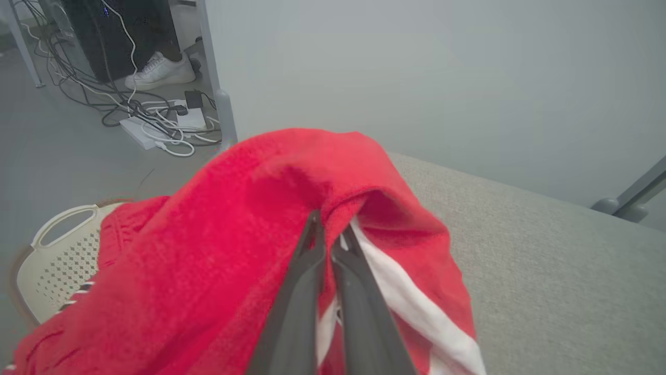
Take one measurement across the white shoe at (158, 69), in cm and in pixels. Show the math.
True span: about 14.7 cm
Edge pixels: (155, 53), (161, 85)
Apparent span = sqrt((161 - 155)^2 + (85 - 53)^2) = 33 px
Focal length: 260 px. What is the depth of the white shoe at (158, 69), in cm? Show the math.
Depth = focal length * true span / apparent span = 260 * 14.7 / 33 = 115.8 cm
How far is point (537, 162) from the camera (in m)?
0.53
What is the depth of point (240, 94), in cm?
66.0
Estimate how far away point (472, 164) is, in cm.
58.0
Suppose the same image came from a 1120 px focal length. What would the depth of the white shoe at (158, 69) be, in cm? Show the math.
Depth = focal length * true span / apparent span = 1120 * 14.7 / 33 = 498.9 cm
